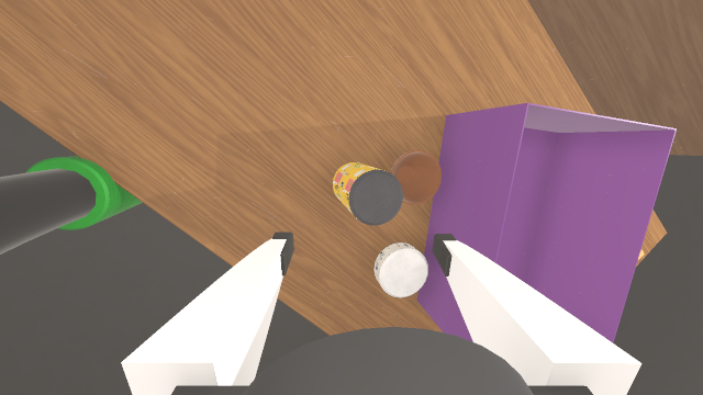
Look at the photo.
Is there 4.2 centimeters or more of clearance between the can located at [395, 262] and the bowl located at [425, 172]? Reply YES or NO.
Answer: YES
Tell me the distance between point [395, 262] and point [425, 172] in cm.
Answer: ~14.9 centimeters
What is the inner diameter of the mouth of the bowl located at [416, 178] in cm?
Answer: ~7.6 centimeters
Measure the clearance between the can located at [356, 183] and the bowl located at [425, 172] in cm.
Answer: ~1.3 centimeters
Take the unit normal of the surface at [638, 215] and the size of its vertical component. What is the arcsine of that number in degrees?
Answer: ~0°
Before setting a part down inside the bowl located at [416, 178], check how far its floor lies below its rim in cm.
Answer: ~4.0 centimeters
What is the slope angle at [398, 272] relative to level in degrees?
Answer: ~0°
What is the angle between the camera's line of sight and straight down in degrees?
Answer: ~17°
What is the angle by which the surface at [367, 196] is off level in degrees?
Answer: ~0°
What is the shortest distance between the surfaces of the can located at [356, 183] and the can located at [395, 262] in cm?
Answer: ~8.8 centimeters
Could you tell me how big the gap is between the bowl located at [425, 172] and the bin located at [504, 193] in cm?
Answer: ~1.6 centimeters
